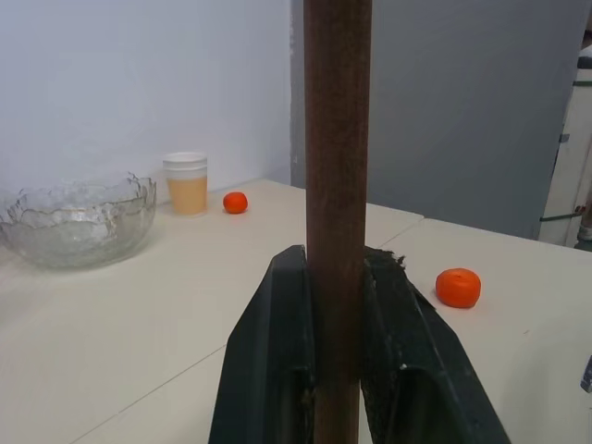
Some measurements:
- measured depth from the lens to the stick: 6.7 centimetres.
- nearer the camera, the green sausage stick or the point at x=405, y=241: Not visible.
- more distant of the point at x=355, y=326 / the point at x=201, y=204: The point at x=201, y=204.
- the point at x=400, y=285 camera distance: 7.3 centimetres.
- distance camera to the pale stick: Not in this picture.
